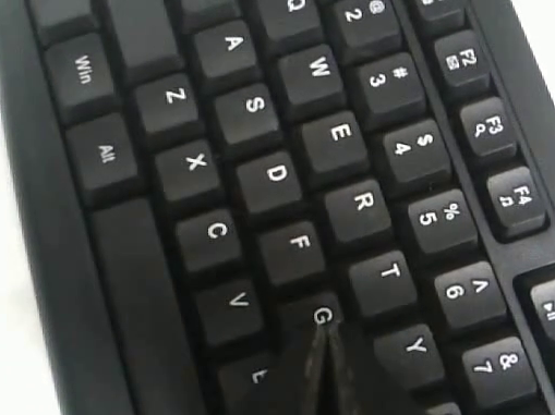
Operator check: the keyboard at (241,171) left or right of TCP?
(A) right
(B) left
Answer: (B) left
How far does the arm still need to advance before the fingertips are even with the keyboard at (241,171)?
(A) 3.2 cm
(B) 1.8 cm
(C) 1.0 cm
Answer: (A) 3.2 cm
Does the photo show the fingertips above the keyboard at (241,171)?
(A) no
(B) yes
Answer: (A) no
